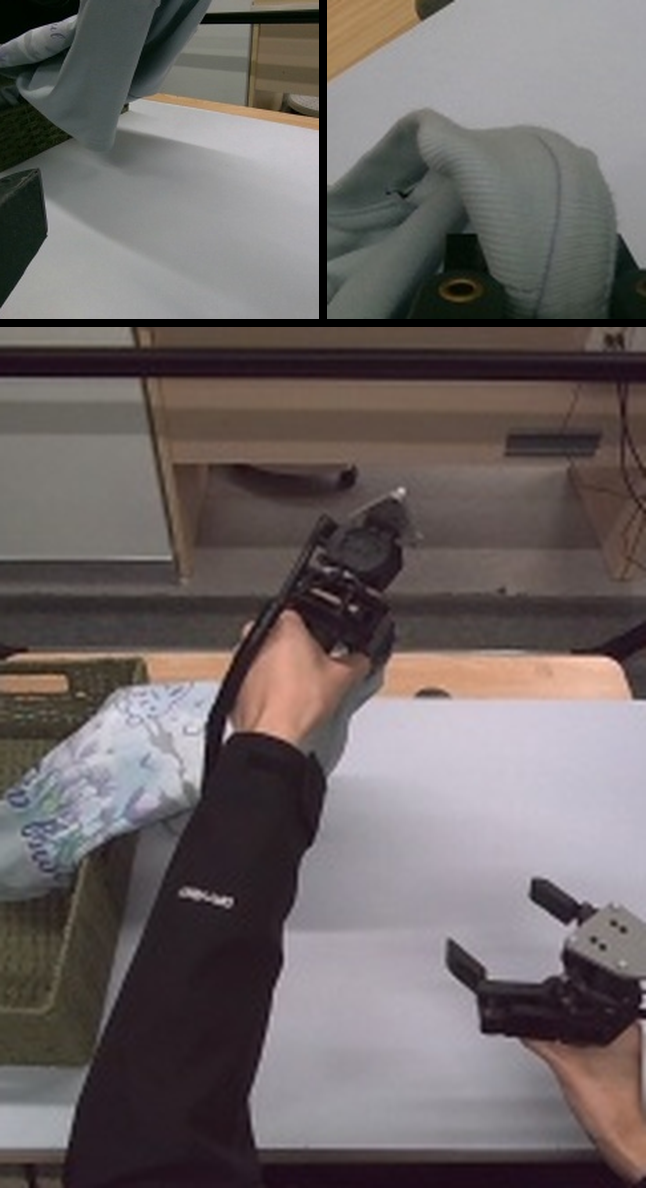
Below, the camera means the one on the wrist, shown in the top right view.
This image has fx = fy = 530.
From the camera, the point at 564,13 is more distant than the point at 559,291 by 30 centimeters.
In this image, the depth of the point at 532,266 is roughly 8 centimeters.
Out of the point at 584,308 and the point at 644,230, the one further from the camera is the point at 644,230.
